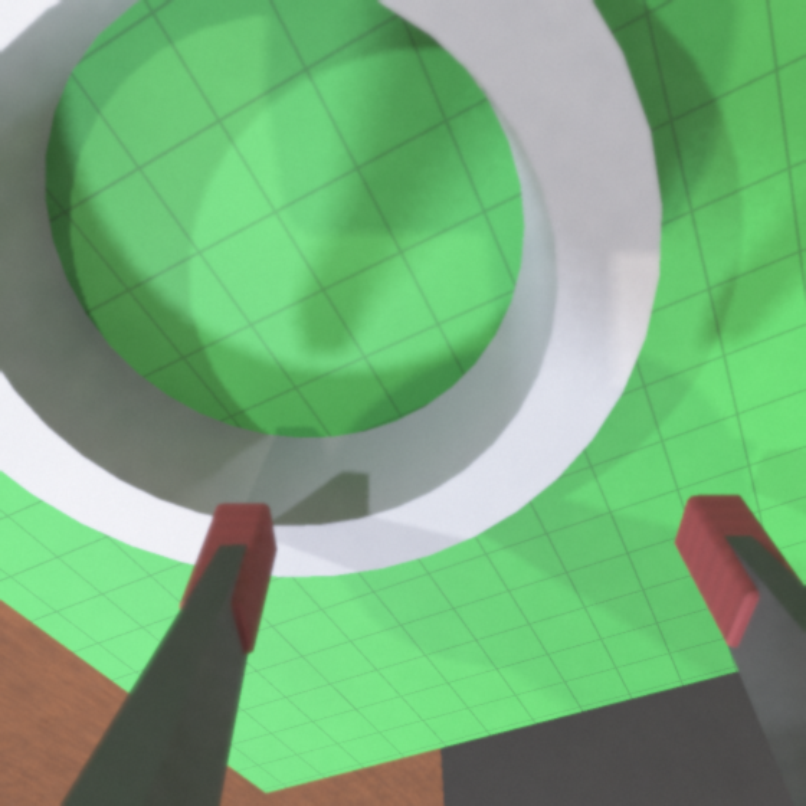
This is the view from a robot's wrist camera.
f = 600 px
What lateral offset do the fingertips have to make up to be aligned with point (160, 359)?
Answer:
The lateral shift required before the jaws line up with point (160, 359) is 2.2 inches to the left.
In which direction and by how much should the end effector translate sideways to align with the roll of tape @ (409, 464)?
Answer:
I need to move sideways to line up with the roll of tape, and the move is 0.4 inches to the left.
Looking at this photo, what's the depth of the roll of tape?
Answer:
The z-distance from the camera to the roll of tape is 4.1 inches.
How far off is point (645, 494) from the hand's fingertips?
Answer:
Distance from the fingertips to point (645, 494): 2.2 inches.
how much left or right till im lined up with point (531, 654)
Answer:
Compared with the fingertips, point (531, 654) sits off to the side by 0.9 inches to the right.
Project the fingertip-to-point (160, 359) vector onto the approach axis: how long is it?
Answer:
Counting only the direction the gripper points, point (160, 359) is ahead of the jaw tips by 1.1 inches.
